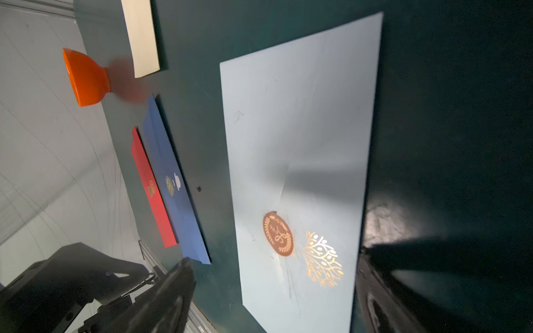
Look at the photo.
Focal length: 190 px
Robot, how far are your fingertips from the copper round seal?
1.6 inches

